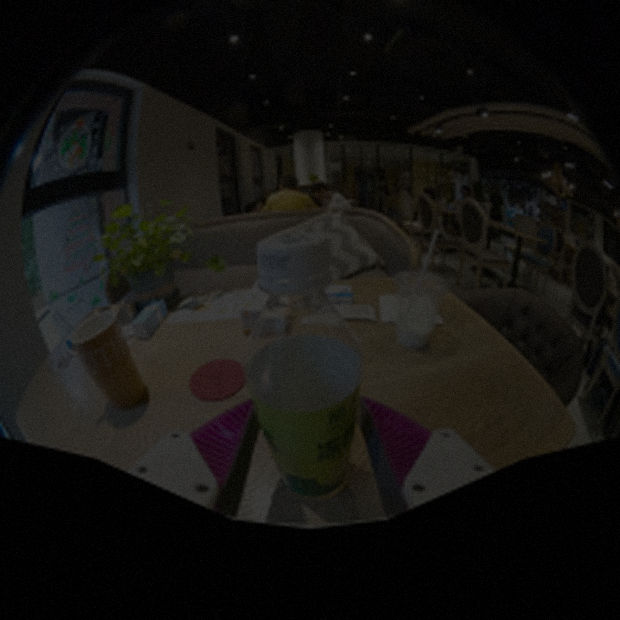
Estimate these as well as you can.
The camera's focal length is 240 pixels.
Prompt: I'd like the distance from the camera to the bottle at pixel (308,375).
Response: 0.10 m

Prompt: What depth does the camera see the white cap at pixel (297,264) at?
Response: 0.09 m

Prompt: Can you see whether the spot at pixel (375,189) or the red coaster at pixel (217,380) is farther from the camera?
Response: The spot at pixel (375,189)

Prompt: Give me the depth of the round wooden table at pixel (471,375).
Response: 0.29 m

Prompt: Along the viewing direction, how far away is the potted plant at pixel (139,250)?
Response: 0.44 m

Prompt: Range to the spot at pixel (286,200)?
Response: 2.12 m

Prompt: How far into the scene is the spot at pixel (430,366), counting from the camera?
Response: 0.33 m

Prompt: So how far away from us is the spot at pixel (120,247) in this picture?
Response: 0.45 m

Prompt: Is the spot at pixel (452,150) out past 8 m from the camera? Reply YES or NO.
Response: NO

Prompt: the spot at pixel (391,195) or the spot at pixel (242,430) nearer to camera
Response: The spot at pixel (242,430)

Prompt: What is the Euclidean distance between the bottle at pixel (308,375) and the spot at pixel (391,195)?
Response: 6.65 m

